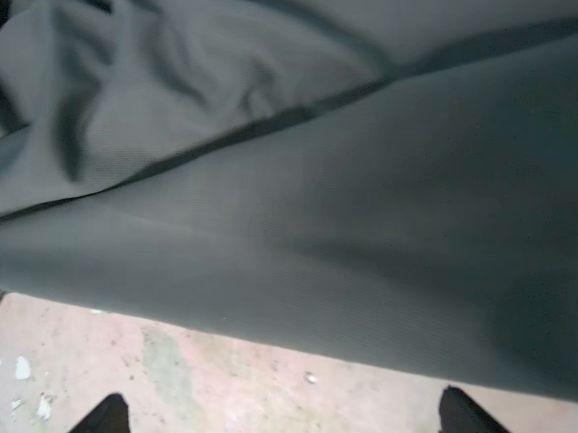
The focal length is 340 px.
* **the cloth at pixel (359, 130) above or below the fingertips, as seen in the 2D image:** above
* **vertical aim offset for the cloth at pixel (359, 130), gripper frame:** up by 54 mm
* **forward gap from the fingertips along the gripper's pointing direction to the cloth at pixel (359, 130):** 75 mm
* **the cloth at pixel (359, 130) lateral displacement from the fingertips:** right by 35 mm
